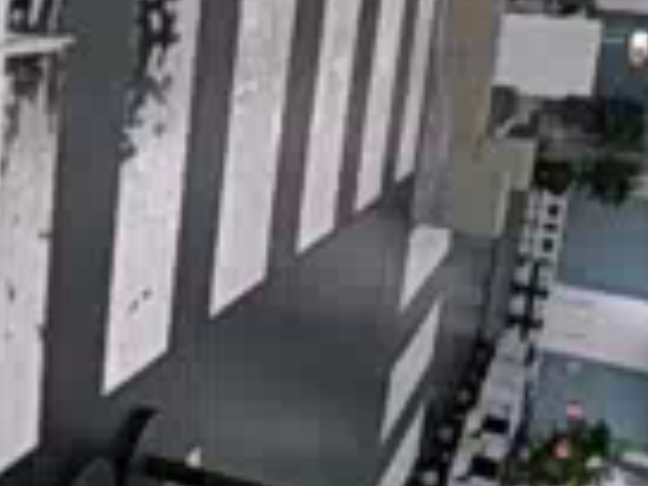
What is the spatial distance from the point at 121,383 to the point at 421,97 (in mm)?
4007

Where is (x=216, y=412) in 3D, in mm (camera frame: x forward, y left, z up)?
(3598, 384, -583)

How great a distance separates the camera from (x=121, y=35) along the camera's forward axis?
2361 mm

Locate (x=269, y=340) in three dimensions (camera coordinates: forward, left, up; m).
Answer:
(4.049, 0.229, -0.376)

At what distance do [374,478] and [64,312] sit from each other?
199.67 inches

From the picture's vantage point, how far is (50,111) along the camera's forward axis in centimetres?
210.2

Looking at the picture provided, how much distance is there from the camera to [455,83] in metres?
7.015

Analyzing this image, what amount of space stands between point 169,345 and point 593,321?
11965mm

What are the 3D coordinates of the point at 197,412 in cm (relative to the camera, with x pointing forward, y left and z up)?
(340.9, 42.7, -55.5)

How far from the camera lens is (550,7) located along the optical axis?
28.695 ft

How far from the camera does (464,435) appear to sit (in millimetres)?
10163

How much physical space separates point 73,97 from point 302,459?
317.5 centimetres

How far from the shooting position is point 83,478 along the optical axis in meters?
2.545

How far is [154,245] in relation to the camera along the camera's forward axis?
278.8 centimetres

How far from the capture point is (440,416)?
10.487 meters

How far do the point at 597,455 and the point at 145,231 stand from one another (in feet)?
29.364

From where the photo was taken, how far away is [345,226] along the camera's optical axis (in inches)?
195.17
